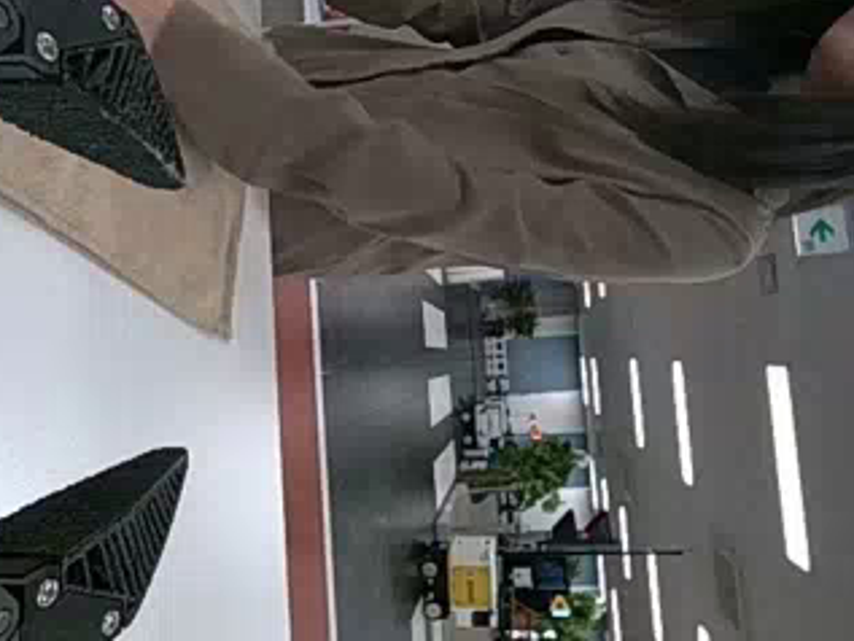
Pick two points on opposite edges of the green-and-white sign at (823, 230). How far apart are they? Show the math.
Actual size: about 22.4 cm
Edge pixels: (796, 234), (846, 227)
Size in pixels = sqrt((846 - 796)^2 + (234 - 227)^2) = 50 px
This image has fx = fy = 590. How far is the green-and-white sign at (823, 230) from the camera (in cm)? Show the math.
Depth = focal length * actual size / size in pixels = 590 * 22.4 / 50 = 264.3 cm
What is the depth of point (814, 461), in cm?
331.6
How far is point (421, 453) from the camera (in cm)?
599.3
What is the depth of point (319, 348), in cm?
326.7
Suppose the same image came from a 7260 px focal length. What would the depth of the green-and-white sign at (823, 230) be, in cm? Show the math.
Depth = focal length * actual size / size in pixels = 7260 * 22.4 / 50 = 3252.5 cm
